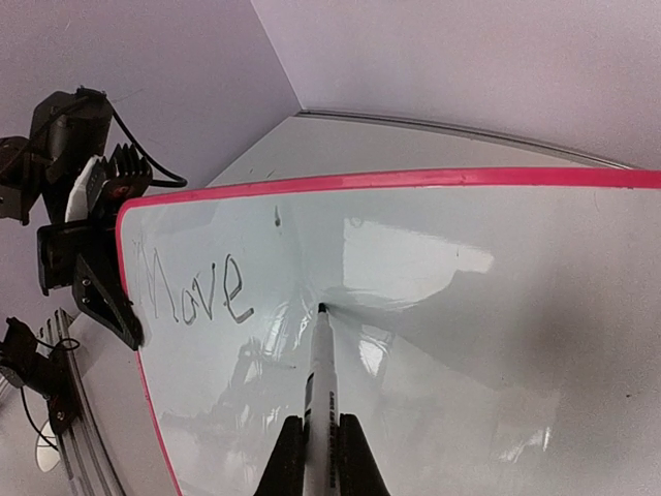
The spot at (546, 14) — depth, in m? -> 0.328
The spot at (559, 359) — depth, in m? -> 0.097
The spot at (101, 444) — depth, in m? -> 0.376
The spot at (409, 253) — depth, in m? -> 0.119
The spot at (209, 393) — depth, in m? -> 0.188
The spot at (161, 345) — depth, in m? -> 0.207
